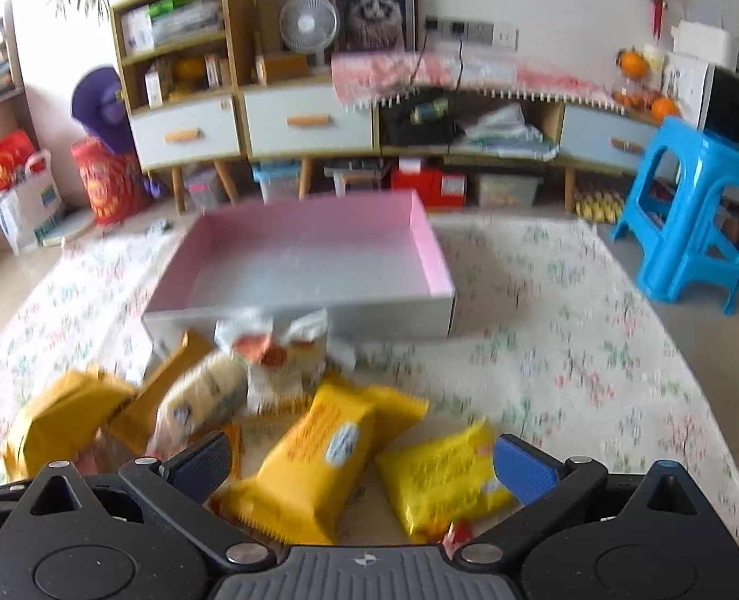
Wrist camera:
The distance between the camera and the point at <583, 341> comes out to 322 millimeters.
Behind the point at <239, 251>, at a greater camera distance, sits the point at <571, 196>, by 751 millimeters.
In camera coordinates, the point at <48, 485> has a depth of 59 millimeters.
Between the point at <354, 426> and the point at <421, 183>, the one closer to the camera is the point at <354, 426>.
